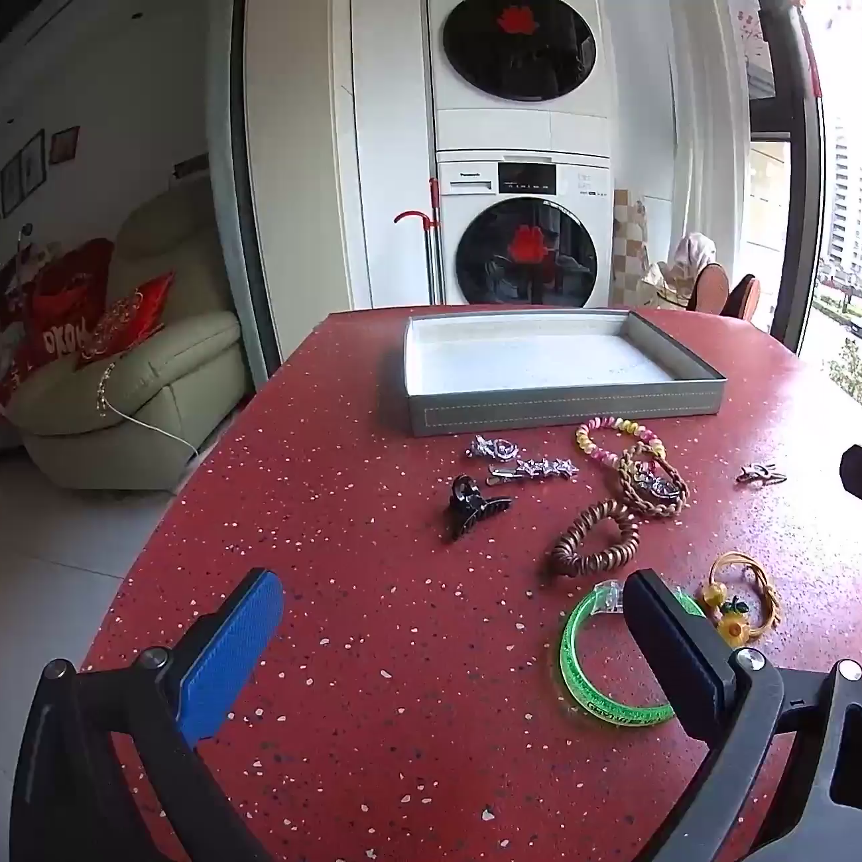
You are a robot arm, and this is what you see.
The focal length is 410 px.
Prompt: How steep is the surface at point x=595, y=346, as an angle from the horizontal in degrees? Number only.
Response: 0

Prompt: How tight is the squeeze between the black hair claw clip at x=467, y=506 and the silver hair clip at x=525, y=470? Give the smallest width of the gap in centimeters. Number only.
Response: 2.4

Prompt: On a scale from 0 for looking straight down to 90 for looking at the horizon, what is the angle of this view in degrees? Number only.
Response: 57

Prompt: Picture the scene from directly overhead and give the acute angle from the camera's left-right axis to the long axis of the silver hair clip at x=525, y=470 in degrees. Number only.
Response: 6

